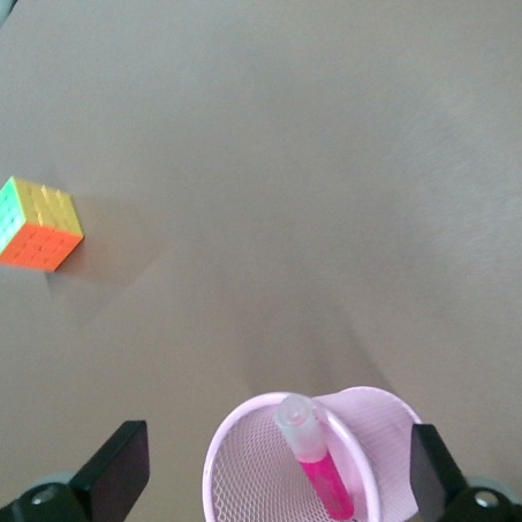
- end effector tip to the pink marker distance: 5.7 cm
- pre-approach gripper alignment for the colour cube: Left: 23.8 cm and up: 9.3 cm
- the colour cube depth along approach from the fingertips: 24.5 cm
